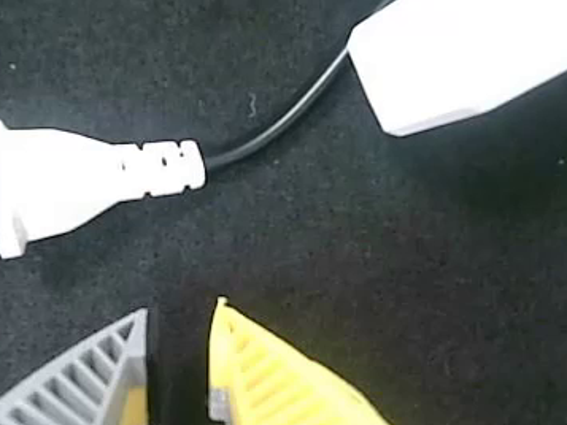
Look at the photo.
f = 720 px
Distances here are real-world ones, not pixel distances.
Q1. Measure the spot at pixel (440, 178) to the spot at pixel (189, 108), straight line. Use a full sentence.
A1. A string stretched from the spot at pixel (440, 178) to the spot at pixel (189, 108) would measure 50mm.

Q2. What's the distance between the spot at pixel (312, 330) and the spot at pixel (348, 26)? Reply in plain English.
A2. Straight-line distance, the spot at pixel (312, 330) to the spot at pixel (348, 26): 59mm.

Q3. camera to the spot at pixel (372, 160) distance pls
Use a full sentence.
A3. The range from the camera to the spot at pixel (372, 160) is 142mm.

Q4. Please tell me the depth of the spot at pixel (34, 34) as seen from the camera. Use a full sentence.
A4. The camera's distance to the spot at pixel (34, 34) comes out to 136mm.

